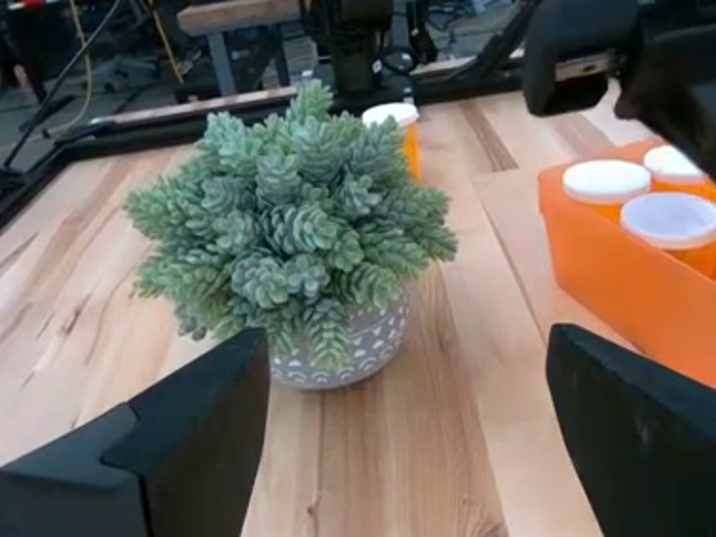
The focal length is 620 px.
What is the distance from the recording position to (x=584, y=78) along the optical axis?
27.3 cm

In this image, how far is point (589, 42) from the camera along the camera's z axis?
24.6cm

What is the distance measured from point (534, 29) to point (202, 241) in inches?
6.77

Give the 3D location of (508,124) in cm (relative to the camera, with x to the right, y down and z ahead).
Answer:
(15.3, -14.7, 62.2)

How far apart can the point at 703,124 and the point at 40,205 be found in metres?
0.612

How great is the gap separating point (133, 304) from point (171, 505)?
1.296ft

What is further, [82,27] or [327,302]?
[82,27]

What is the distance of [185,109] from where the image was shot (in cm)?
80.3

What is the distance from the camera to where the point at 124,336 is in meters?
0.404

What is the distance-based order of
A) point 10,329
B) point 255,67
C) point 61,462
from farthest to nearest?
point 255,67
point 10,329
point 61,462

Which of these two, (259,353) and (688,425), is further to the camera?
(259,353)

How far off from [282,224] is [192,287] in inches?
1.90

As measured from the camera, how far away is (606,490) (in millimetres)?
86

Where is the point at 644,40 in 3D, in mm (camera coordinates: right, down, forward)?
(114, -91, 241)

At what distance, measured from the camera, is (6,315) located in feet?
1.479

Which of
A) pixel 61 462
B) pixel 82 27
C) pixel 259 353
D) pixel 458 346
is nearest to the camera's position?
pixel 61 462

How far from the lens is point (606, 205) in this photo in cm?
33.1

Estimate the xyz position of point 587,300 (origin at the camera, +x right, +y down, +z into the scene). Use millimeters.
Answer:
(131, 18, 349)

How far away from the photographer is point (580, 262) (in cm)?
34.2

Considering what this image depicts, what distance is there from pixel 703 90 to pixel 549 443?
0.164 meters

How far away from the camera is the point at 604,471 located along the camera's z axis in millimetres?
86

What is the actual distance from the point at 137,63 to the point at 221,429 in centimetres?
390.2

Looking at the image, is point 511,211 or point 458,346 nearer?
point 458,346
